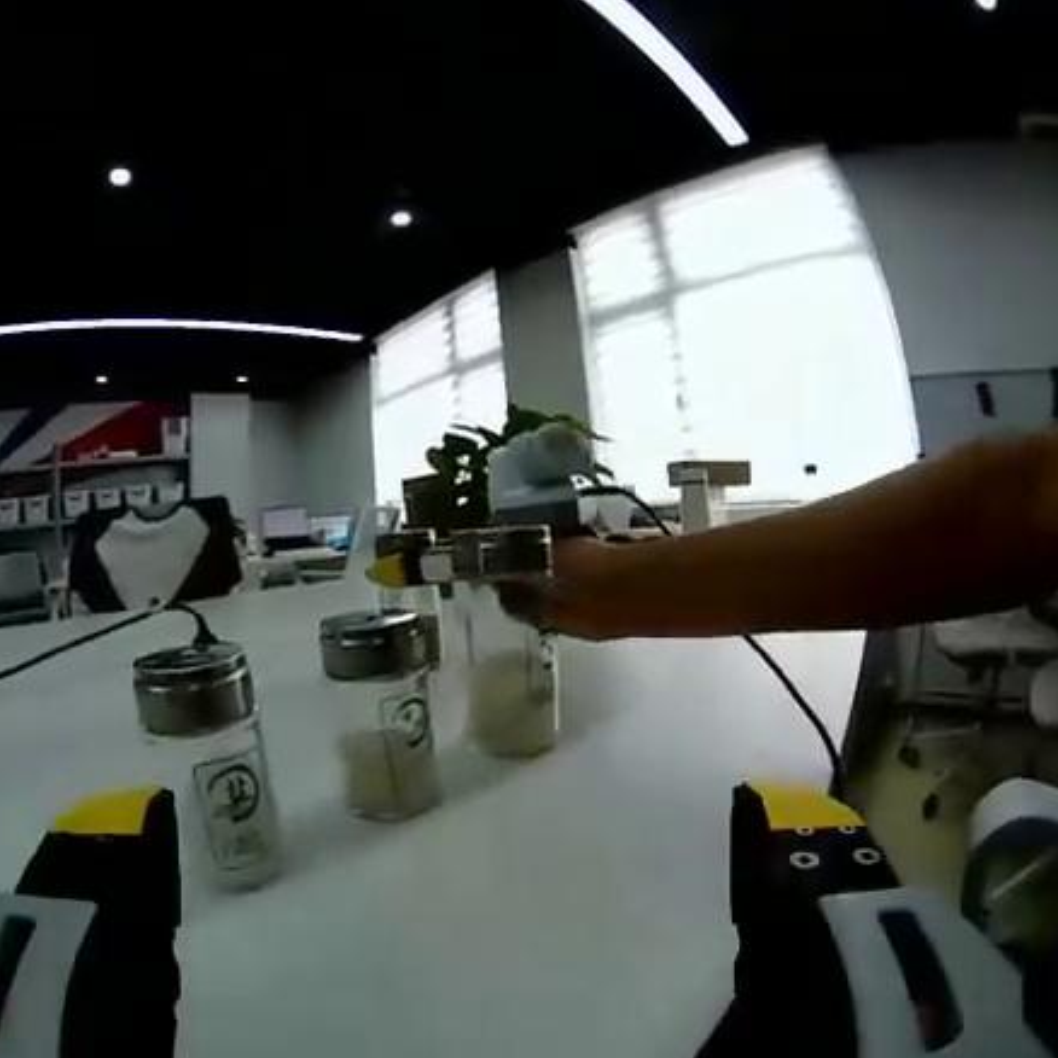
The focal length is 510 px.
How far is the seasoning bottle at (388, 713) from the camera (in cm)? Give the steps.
Actual size ≈ 3.8 cm
Opposite edges: (340, 722), (428, 707)
Apparent size = √((428 - 340)² + (722 - 707)²) = 89 px
Distance = focal length · actual size / apparent size = 510 · 3.8 / 89 = 21.8 cm
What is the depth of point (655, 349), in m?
2.334
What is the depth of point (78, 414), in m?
3.870
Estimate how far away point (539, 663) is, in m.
0.257
